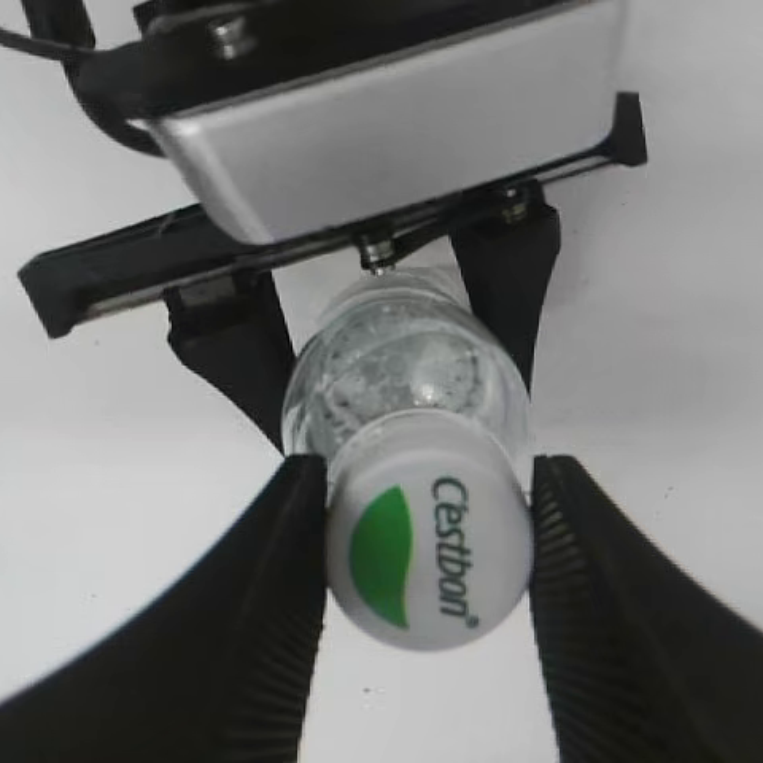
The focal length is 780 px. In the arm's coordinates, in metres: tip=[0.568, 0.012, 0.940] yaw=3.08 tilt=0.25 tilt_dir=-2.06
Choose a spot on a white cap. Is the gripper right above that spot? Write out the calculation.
White cap: pixel (428, 549)
Spot straight below the gripper: (432, 516)
Error right in the image ~ -0.001 m
Error up in the image ~ 0.001 m
Image right, in the arm's axes = (cos(yaw), sin(yaw)) = (cos(3.08), sin(3.08)) = (-0.998, 0.062)
Image up, in the arm's axes = (-sin(yaw), cos(yaw)) = (-0.062, -0.998)
Move = error right * image right + error up * image up = -0.001 * (-0.998, 0.062) + 0.001 * (-0.062, -0.998) = (0.001, -0.001) m
Target = tip + move = (0.568, 0.012) + (0.001, -0.001) = (0.569, 0.011) m
Length of the move = sqrt(0.001**2 + (-0.001)**2) = 0.001 m
Lined up (within 0.02 m)? 0.001 < 0.02, so yes
